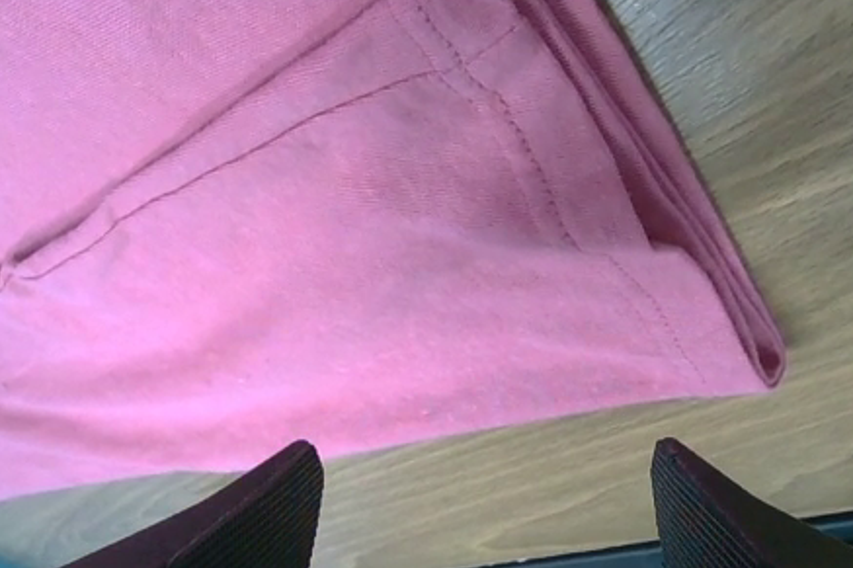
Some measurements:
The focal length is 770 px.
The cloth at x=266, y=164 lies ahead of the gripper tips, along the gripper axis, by 6.7 cm.
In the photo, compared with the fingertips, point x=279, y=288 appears higher.
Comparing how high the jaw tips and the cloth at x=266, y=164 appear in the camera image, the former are lower.
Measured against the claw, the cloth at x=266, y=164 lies left.
